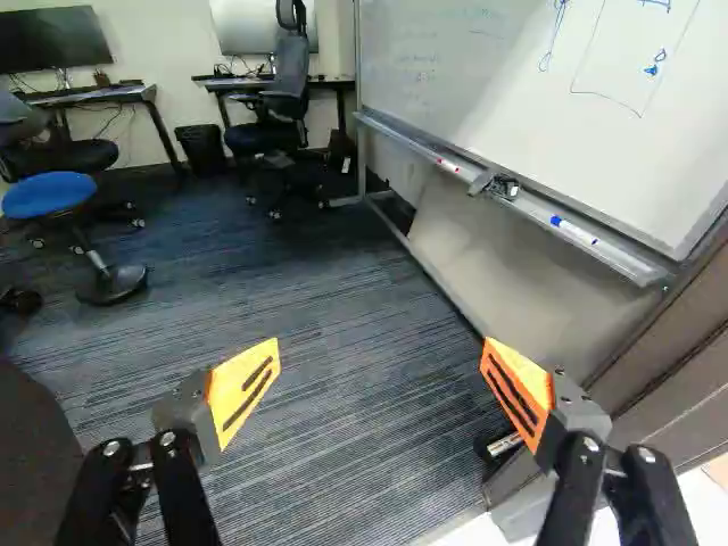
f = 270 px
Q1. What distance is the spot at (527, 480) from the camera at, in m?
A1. 0.600 meters.

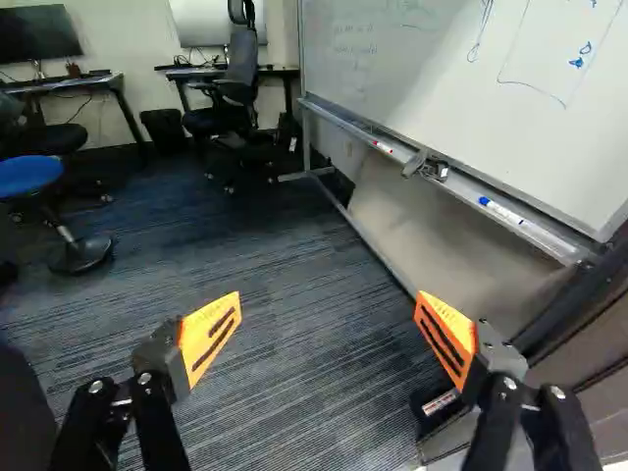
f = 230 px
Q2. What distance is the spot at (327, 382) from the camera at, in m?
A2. 0.908 meters.

